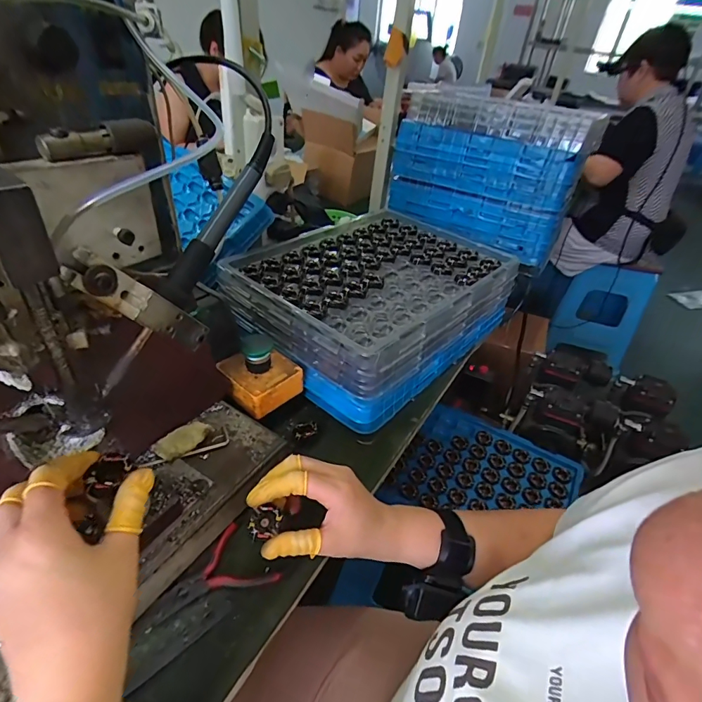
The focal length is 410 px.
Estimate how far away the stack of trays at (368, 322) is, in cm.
60.7
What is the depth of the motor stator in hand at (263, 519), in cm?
34.3
